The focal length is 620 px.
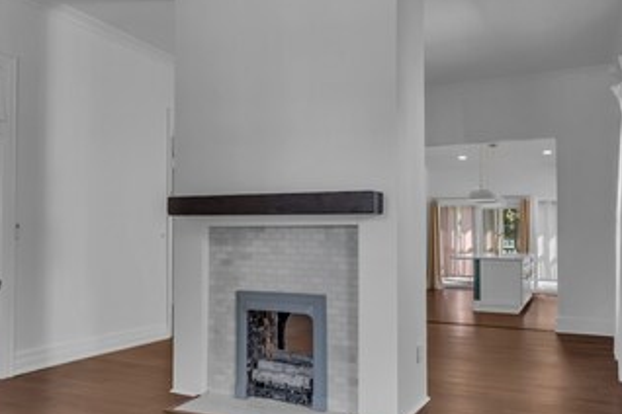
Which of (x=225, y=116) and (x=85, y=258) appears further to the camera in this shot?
(x=85, y=258)

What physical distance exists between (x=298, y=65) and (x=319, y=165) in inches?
27.3

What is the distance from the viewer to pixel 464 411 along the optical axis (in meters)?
4.35

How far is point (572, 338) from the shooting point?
768 cm

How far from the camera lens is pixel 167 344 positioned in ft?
21.2

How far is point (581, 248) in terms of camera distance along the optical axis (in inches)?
317

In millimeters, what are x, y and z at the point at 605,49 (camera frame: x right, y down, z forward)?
(3149, -1705, 7724)

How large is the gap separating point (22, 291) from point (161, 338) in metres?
2.11

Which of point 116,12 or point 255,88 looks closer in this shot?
point 255,88

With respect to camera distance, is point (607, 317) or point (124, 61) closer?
point (124, 61)

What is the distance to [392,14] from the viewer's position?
160 inches

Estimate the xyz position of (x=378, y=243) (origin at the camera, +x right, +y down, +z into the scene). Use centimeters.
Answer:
(39, 23, 401)

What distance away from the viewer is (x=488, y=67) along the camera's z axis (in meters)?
8.19

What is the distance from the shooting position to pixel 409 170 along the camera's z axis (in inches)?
170

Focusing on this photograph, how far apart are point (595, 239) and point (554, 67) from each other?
2130 mm

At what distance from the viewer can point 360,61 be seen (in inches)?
162

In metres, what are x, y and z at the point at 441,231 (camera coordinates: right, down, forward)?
(3.03, 0.63, 15.98)

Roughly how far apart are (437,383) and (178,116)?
2.93m

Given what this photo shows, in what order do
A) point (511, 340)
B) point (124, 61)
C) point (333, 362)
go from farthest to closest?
1. point (511, 340)
2. point (124, 61)
3. point (333, 362)

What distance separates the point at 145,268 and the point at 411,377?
3.42 metres

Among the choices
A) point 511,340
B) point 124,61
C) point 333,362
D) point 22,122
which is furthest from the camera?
point 511,340

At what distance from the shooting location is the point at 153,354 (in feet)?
19.3

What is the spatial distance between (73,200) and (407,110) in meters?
3.13
